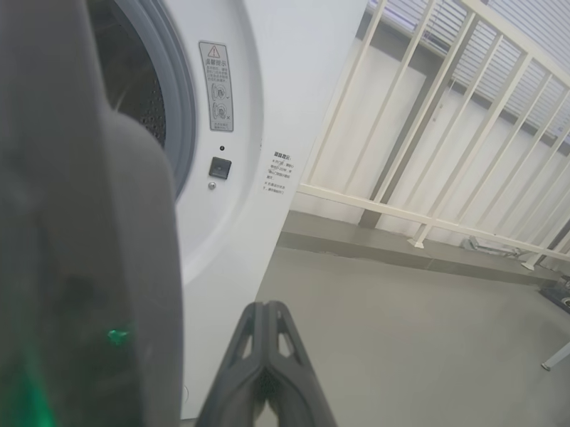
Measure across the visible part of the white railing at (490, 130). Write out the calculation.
Physical size ≈ 78.9 cm
Opposite edges: (445, 229), (532, 41)
Apparent size = sqrt((532 - 445)^2 + (229 - 41)^2) = 207 px
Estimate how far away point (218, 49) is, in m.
0.309
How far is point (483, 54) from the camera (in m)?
1.213
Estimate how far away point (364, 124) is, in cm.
131.5
